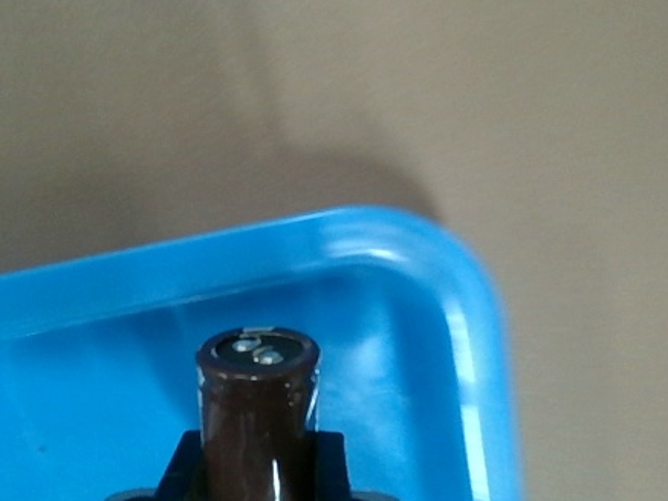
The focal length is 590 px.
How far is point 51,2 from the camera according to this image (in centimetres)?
14.7

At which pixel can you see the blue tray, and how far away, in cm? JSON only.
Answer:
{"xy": [477, 352], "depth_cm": 14.6}

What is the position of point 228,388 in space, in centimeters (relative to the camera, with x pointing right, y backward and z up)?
(-2.3, -12.5, -3.0)

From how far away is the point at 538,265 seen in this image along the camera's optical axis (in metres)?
0.18

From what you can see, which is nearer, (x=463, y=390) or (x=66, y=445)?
(x=463, y=390)

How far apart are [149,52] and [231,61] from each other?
2.2cm

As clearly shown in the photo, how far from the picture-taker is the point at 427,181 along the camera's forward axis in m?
0.17

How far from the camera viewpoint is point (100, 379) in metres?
0.17

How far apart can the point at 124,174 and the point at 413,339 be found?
3.64 inches

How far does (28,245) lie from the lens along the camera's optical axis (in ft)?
0.53

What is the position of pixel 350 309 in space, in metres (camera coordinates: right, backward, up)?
(0.005, -0.171, -0.017)

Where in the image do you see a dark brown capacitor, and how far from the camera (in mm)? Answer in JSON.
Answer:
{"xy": [259, 411], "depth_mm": 126}

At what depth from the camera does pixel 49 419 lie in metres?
0.17

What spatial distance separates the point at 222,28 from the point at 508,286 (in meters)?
0.11

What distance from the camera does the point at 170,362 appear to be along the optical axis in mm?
172

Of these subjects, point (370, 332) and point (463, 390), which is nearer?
point (463, 390)

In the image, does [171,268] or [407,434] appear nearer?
[171,268]

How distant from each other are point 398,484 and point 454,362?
59mm

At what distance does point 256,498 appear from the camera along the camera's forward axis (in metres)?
0.13
